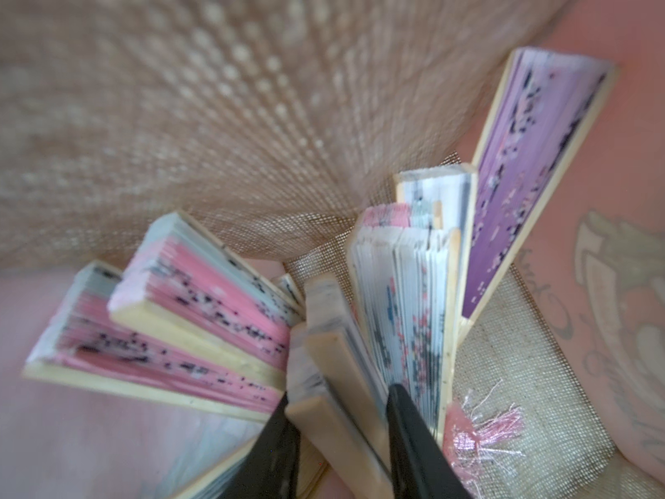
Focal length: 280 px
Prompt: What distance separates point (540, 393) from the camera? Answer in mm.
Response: 189 mm

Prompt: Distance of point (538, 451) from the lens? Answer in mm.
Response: 183 mm

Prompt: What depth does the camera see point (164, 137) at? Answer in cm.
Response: 5.1 cm

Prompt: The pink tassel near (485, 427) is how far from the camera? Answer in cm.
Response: 19.0 cm

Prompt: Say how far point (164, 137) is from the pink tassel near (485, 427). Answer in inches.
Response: 9.2 in

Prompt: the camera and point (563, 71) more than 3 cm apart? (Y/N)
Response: Y

